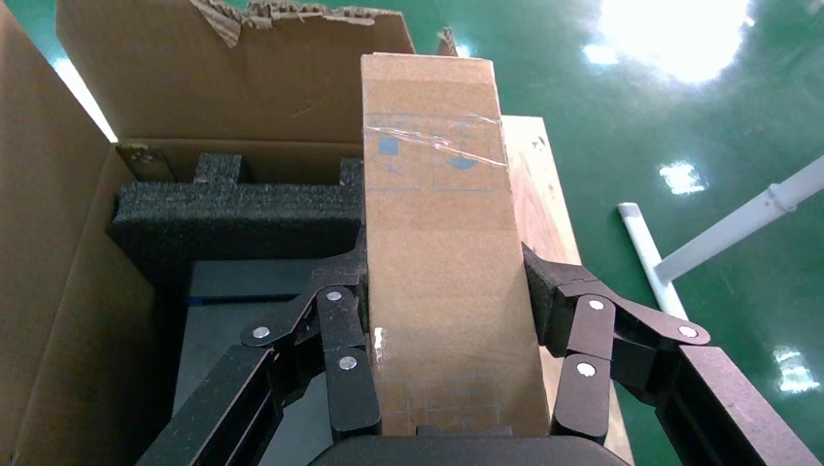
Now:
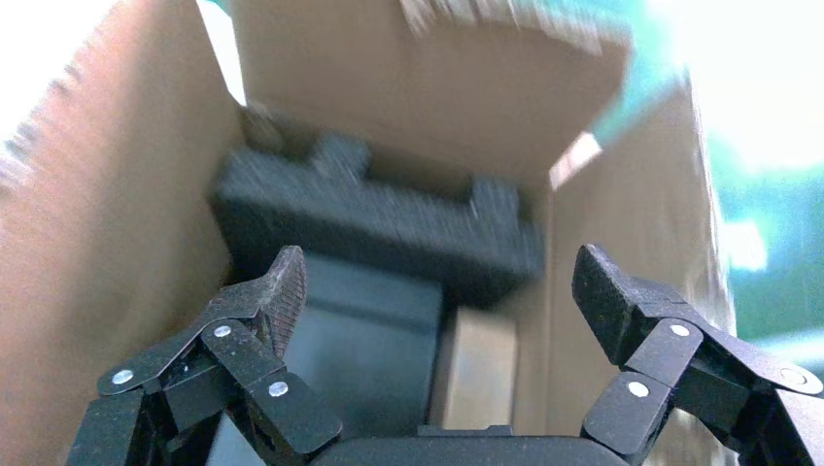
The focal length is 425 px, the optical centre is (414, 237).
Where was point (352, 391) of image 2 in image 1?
hidden
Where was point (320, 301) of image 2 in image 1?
[238, 298]
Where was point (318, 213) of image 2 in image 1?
[208, 218]
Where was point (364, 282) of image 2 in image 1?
[274, 272]
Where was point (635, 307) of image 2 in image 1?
on the gripper
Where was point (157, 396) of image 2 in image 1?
on the gripper
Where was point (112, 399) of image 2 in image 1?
on the gripper
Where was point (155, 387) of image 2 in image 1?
on the gripper
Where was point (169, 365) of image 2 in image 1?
on the gripper
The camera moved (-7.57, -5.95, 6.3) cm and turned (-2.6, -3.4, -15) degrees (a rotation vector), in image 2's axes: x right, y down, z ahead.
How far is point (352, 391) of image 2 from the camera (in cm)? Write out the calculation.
Same point in image 1: hidden, so can't triangulate
Estimated depth ≈ 35.6 cm
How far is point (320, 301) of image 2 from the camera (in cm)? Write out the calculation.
Same point in image 1: (238, 298)
Lens distortion: small
Without the rotation = (238, 298) rotated by (2.6, 3.4, 15) degrees = (260, 234)
Parallax in y = 234 − 301 = -67 px
Pixels from centre = 234 − 237 = -3 px
Depth = (focal length × move down − pixels from centre × move ahead) / parallax = (425 × (-5.95) − (-3) × 6.3) / (-67) = (-2528.75 − (-18.9)) / (-67) = -2509.85 / (-67) = 37.5 cm
